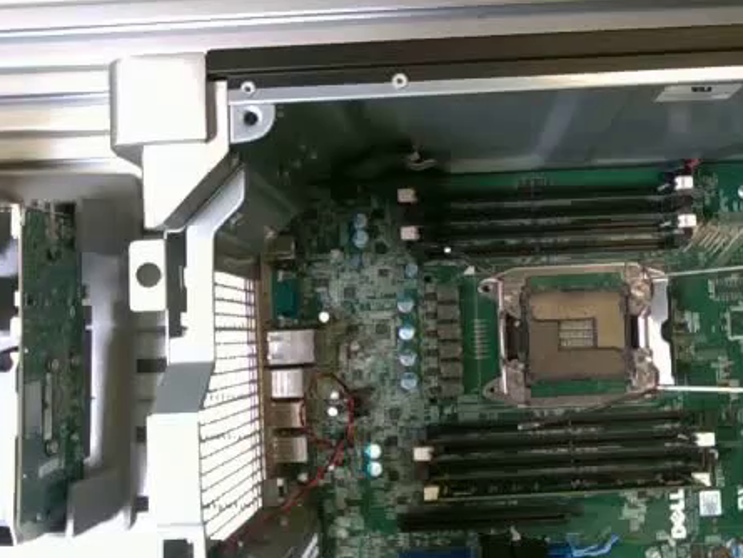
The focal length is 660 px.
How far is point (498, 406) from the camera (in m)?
0.355
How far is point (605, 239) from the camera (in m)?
0.359
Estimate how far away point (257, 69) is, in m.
0.213
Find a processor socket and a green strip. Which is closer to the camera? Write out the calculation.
Processor socket: pixel (571, 334), depth ≈ 35.5 cm
Green strip: pixel (47, 368), depth ≈ 31.5 cm
Compare the depths: 31.5 < 35.5
Answer: green strip
